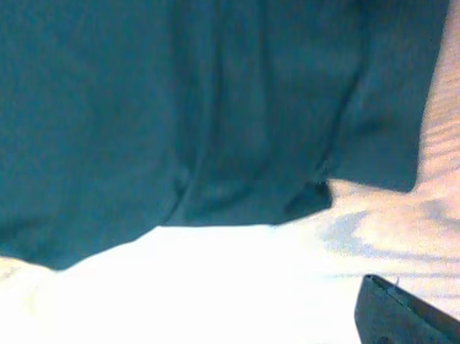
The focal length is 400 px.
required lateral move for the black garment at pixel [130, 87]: Left
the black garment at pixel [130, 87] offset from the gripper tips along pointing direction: 32 cm
